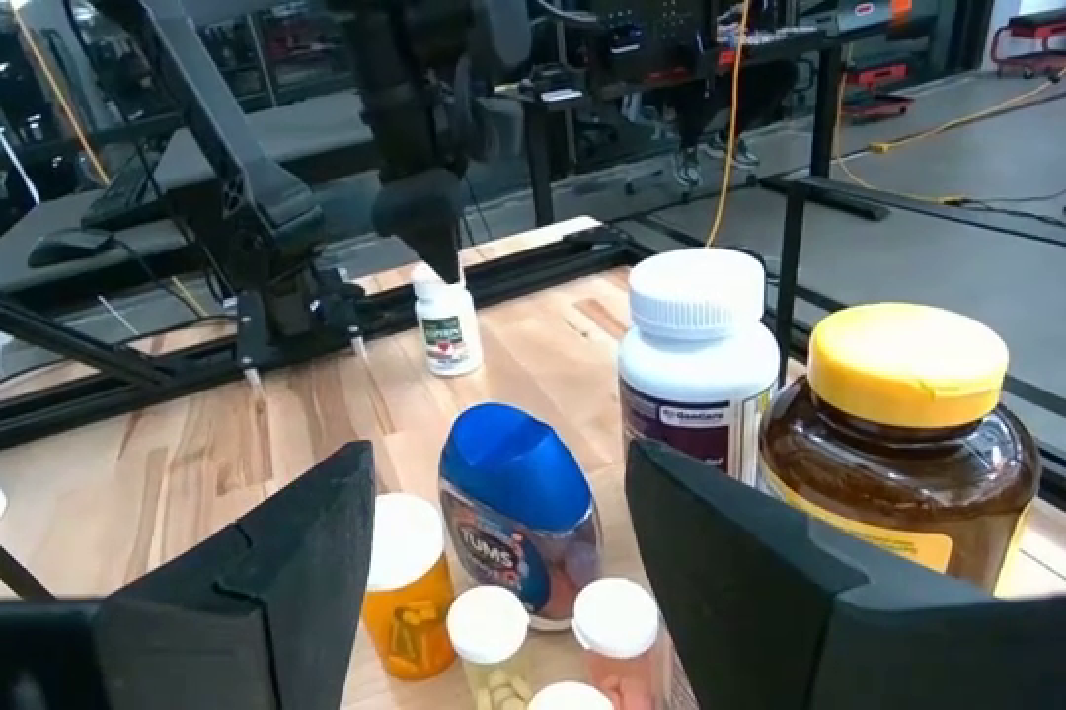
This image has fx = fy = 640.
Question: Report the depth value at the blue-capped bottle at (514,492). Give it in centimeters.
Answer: 23.1 centimeters

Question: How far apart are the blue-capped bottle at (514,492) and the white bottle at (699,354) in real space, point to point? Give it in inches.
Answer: 3.5 inches

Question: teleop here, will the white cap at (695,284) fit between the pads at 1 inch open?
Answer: no

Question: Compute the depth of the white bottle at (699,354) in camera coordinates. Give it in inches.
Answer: 9.5 inches

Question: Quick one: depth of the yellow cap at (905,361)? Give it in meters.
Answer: 0.167 meters

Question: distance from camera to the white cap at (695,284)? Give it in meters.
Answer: 0.241 meters

